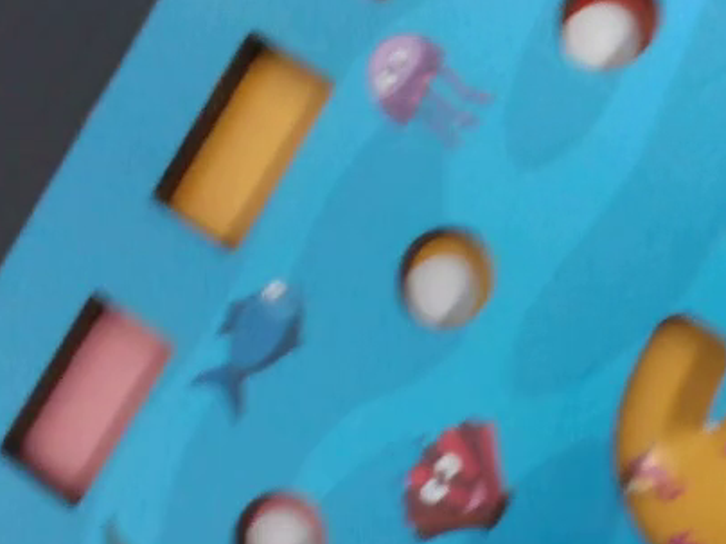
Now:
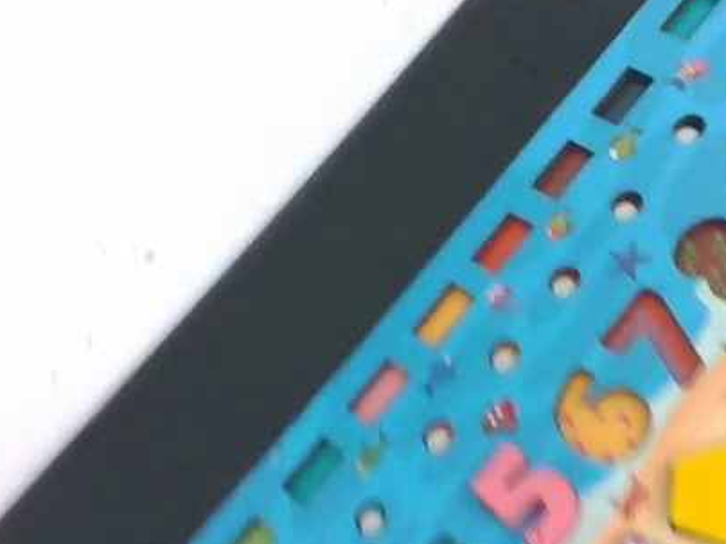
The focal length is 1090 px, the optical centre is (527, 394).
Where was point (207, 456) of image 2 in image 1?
out of view
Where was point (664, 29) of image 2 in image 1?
out of view
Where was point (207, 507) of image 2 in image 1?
out of view
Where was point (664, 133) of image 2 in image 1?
out of view
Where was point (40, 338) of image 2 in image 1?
out of view
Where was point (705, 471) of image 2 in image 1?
out of view
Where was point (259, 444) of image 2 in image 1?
out of view
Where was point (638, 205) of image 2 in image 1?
out of view
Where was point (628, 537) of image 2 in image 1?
out of view
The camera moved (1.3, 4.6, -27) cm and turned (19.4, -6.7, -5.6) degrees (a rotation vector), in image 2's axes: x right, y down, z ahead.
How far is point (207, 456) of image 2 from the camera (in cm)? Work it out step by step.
Match in image 1: out of view, so can't triangulate
Depth ~ 44.6 cm
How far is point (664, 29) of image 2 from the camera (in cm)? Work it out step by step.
Match in image 1: out of view, so can't triangulate
Depth ~ 45.4 cm
